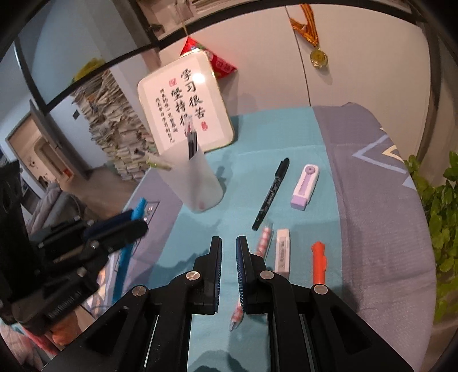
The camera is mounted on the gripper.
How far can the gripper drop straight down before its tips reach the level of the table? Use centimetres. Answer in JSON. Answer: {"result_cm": 8.8}
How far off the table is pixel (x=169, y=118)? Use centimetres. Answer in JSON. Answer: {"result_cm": 9.9}
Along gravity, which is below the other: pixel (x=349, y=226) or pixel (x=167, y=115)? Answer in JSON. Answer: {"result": "pixel (x=349, y=226)"}
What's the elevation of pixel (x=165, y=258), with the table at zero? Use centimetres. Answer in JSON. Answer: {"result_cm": 0.0}
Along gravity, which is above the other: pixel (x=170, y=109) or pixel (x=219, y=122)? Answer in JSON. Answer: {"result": "pixel (x=170, y=109)"}
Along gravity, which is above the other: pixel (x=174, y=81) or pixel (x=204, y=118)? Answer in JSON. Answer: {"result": "pixel (x=174, y=81)"}
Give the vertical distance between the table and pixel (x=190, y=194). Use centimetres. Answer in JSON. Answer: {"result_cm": 4.3}
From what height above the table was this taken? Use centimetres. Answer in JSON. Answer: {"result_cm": 20.2}
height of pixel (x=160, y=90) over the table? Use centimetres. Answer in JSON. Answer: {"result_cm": 17.0}
